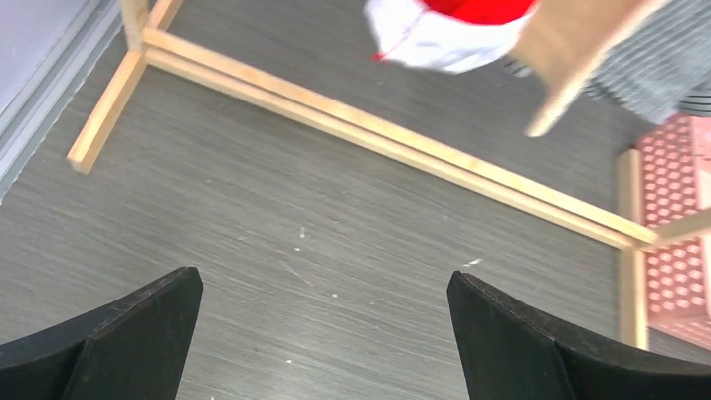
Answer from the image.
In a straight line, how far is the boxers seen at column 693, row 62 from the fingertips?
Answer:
~10.8 in
